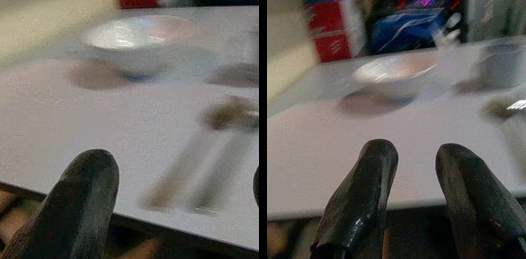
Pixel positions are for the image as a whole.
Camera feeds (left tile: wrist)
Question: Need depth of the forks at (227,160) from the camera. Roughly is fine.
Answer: 28 cm, roughly.

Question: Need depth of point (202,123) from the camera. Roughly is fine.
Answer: 34 cm, roughly.

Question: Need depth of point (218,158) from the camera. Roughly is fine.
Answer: 28 cm, roughly.

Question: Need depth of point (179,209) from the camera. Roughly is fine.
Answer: 24 cm, roughly.

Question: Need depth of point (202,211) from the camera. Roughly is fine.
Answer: 24 cm, roughly.

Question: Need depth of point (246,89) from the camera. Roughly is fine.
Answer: 38 cm, roughly.

